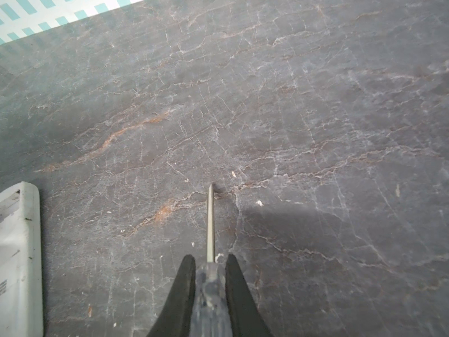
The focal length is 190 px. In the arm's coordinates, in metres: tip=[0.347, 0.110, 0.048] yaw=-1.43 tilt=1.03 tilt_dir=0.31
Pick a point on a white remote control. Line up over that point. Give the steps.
White remote control: pixel (7, 263)
Where the gripper would land: (208, 269)
Offset right in the picture ≈ -0.183 m
Offset up in the picture ≈ 0.009 m
Picture right, in the arm's axes = (cos(yaw), sin(yaw)) = (cos(-1.43), sin(-1.43)) = (0.140, -0.990)
Picture up, in the arm's axes = (-sin(yaw), cos(yaw)) = (0.990, 0.140)
Move = offset right × picture right + offset up × picture up = -0.183 × (0.140, -0.990) + 0.009 × (0.990, 0.140) = (-0.017, 0.182) m
Target = tip + move = (0.347, 0.110) + (-0.017, 0.182) = (0.330, 0.292) m
Distance to move = √((-0.017)² + 0.182²) = 0.183 m
Lined up to begin with (within 0.02 m)? 0.183 ≥ 0.02, so no
